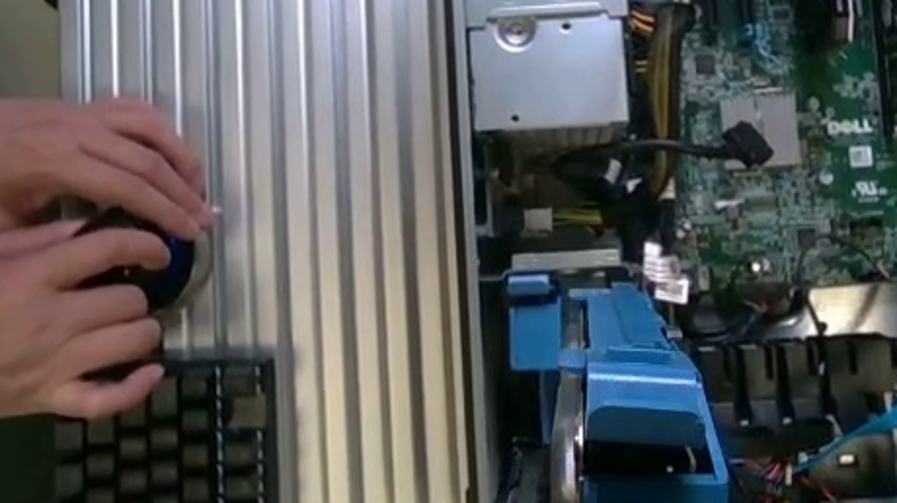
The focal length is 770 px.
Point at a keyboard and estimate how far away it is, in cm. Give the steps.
Pixel: (170, 484)
Edge pixels: (59, 499), (275, 492)
Size in pixels = √((275 - 59)² + (499 - 492)²) = 216 px
Real size ≈ 12.2 cm
Depth = focal length × real size / size in pixels = 770 × 12.2 / 216 = 43.5 cm
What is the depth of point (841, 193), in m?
0.454
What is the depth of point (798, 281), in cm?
45.0
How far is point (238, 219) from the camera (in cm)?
48.4
